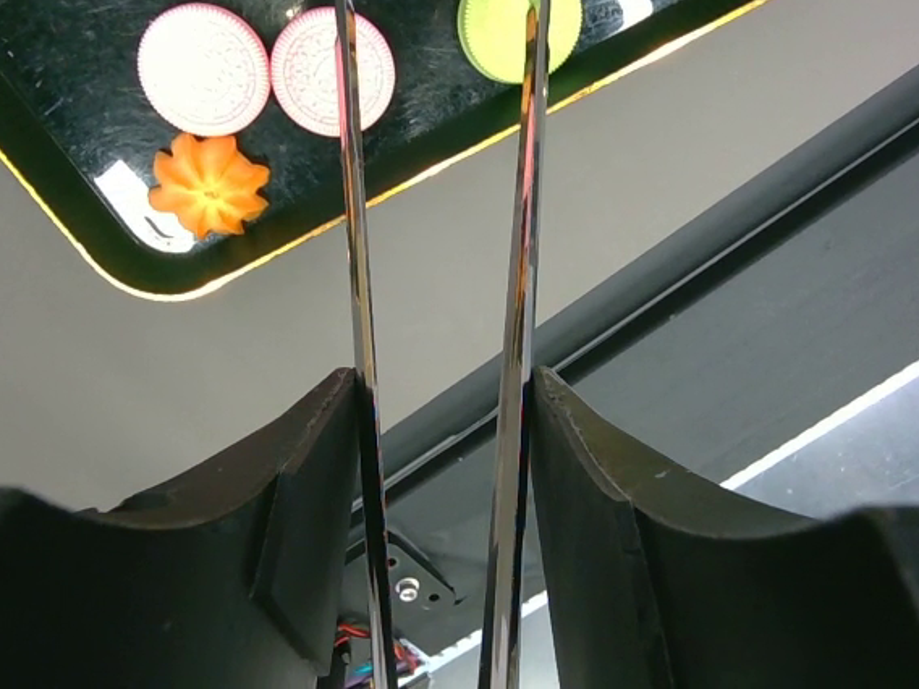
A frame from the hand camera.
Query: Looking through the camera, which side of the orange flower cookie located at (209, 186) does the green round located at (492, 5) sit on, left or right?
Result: Right.
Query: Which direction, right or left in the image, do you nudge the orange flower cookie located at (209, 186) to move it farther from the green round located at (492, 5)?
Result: Left.
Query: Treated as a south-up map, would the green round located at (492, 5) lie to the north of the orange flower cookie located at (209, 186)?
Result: No.
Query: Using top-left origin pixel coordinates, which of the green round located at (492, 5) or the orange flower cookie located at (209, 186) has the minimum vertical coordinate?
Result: The green round.
